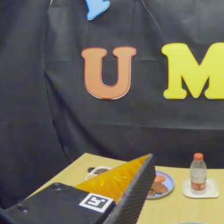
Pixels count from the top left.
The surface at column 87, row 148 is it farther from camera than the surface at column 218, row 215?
yes
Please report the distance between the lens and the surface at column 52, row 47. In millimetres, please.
1098 millimeters
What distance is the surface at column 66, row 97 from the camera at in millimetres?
1140 millimeters
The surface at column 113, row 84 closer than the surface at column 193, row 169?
no
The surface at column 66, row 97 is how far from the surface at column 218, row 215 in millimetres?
1018 millimeters
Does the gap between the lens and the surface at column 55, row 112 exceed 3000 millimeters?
no
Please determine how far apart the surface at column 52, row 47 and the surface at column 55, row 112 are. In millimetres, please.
442 millimeters
